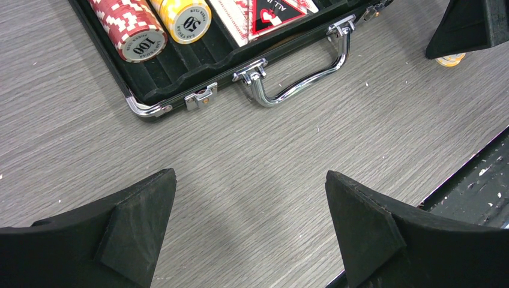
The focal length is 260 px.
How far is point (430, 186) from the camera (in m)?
0.259
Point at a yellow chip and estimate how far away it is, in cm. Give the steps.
Pixel: (184, 14)
Opposite edges: (162, 22), (210, 22)
Apparent span = 210 - 162 = 48 px
Physical span ~ 4.1 cm
Depth = focal length * physical span / apparent span = 260 * 4.1 / 48 = 22.2 cm
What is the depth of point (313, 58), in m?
0.265
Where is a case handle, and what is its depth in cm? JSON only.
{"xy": [251, 73], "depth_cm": 21.4}
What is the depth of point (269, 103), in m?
0.235
